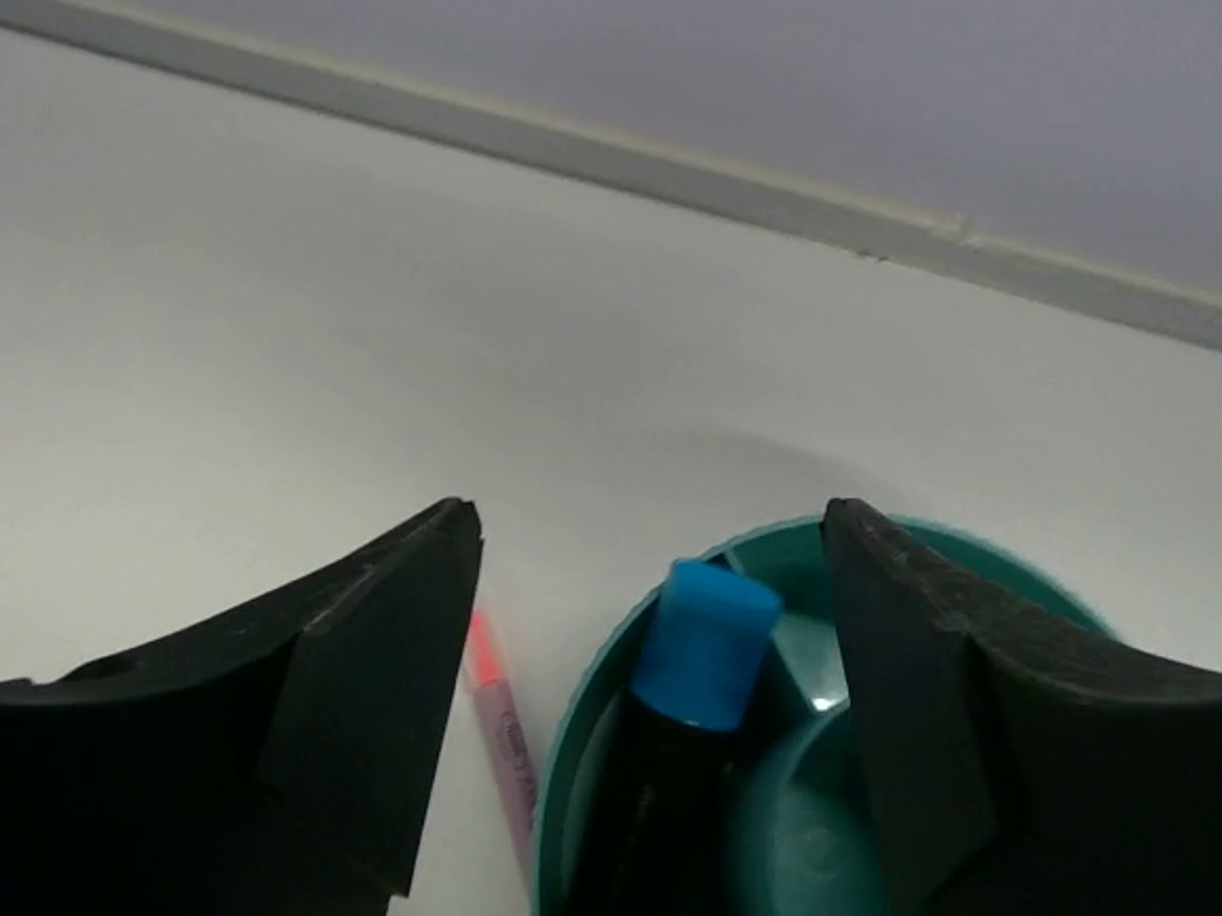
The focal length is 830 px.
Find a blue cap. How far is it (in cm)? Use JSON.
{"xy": [705, 644], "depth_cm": 17.3}
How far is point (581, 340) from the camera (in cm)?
32.4
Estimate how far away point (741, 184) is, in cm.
38.1
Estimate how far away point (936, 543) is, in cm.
20.0
